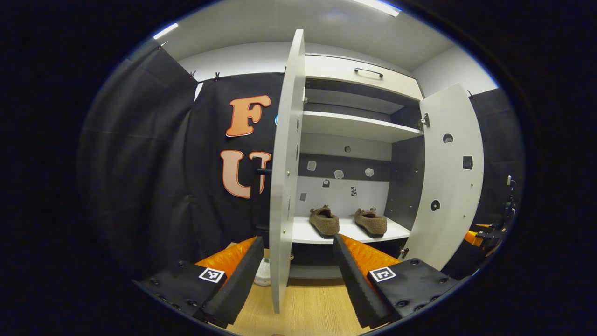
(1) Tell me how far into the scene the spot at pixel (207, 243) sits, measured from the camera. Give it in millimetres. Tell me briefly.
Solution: The spot at pixel (207, 243) sits 868 millimetres from the camera.
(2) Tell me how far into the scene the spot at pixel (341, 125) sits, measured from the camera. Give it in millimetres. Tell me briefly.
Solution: The spot at pixel (341, 125) sits 580 millimetres from the camera.
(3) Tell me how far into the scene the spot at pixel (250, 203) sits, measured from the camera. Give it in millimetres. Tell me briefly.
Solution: The spot at pixel (250, 203) sits 926 millimetres from the camera.
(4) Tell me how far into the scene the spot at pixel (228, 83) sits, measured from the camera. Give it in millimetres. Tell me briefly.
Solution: The spot at pixel (228, 83) sits 903 millimetres from the camera.
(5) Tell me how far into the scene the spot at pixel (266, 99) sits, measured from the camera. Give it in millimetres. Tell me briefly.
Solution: The spot at pixel (266, 99) sits 899 millimetres from the camera.
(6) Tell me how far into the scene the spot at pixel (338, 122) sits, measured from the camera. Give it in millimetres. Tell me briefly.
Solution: The spot at pixel (338, 122) sits 549 millimetres from the camera.
